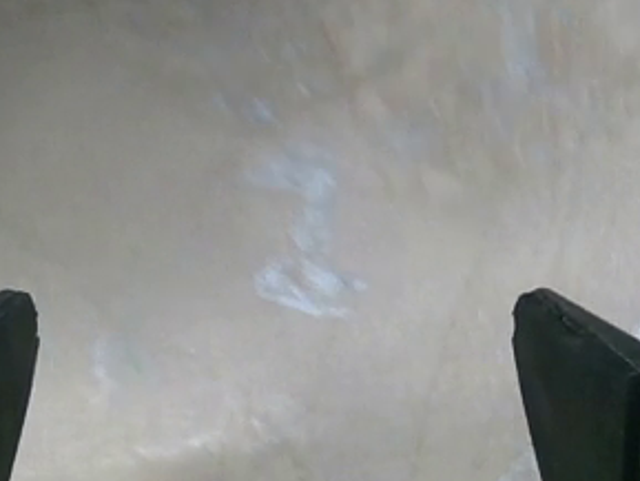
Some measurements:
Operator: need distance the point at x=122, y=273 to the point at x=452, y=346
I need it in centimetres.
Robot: Around 11.7cm, point to point.
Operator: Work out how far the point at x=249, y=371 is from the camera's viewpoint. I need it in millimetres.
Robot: The depth is 309mm.
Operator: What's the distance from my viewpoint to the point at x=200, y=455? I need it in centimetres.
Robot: Looks like 32.0cm.
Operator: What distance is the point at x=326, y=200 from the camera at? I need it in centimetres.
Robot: It's 28.9cm away.
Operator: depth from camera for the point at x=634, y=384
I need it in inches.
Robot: 4.0in or so.
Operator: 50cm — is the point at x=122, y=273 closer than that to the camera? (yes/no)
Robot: Yes.
